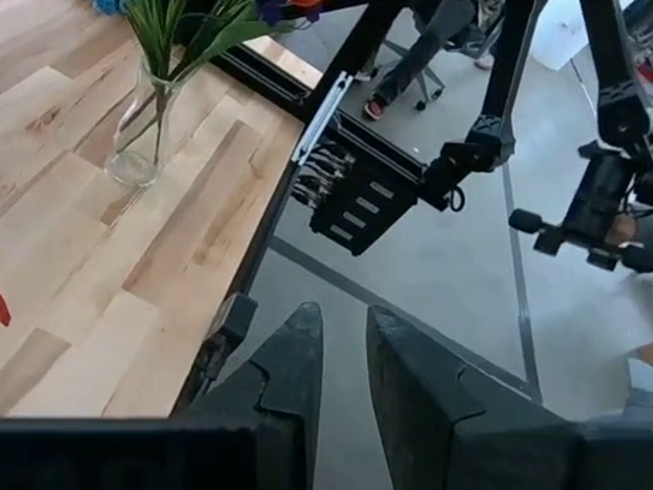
Depth-wise, the surface at (436, 415) or the surface at (418, 240): which comes first? The surface at (436, 415)
How much farther from the viewer is the surface at (504, 135) than the surface at (108, 225)? 236 millimetres
Judging from the image, how far is the surface at (57, 13) from the surface at (419, 75)? 3031 millimetres
Quick sanity check: the surface at (419, 75) more than 5000 millimetres out from the camera? True or false? False
Which is further off, the surface at (57, 13) or the surface at (85, 385)? The surface at (57, 13)
What is the Euclidean distance between the surface at (436, 415) and the surface at (108, 225)? 459 millimetres
Any idea how far the surface at (504, 135) is from the surface at (418, 240)? 1615 millimetres
